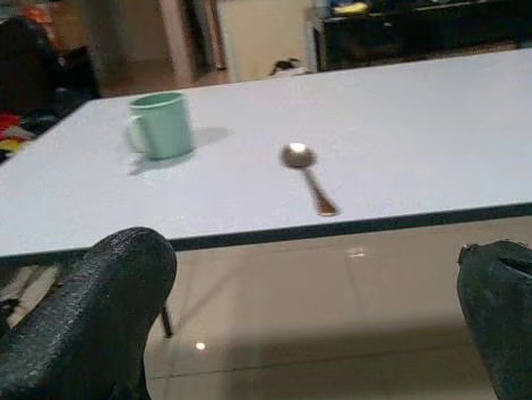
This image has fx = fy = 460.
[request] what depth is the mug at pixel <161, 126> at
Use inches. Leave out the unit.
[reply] 22.9
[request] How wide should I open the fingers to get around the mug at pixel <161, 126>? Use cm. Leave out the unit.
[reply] 8.1
